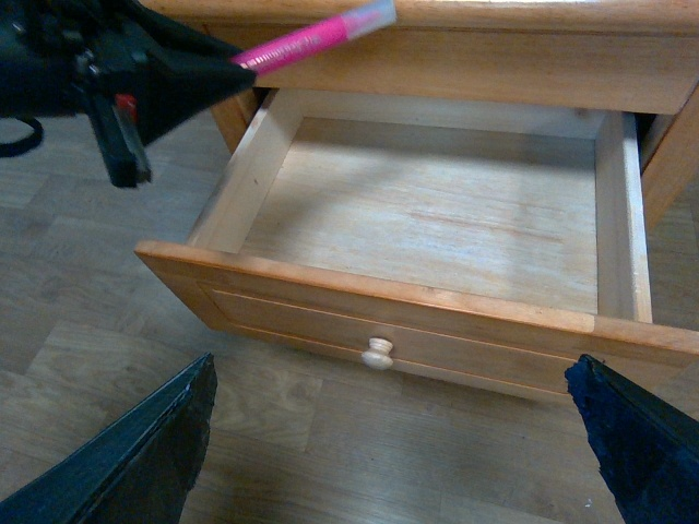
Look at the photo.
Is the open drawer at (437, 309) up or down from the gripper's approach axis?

It's down in the gripper's frame.

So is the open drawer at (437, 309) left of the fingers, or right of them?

Going by the photo, right.

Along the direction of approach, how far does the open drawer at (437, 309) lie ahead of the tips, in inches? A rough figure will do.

About 5 inches.

